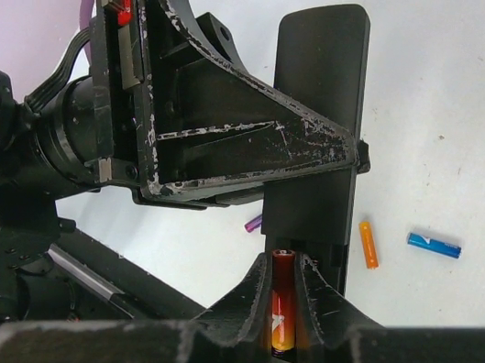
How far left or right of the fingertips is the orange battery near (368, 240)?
right 7.5 cm
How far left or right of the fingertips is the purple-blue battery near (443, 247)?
right 13.3 cm
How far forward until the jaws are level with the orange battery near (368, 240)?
approx. 11.1 cm
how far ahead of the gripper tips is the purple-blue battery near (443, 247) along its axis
approx. 9.2 cm
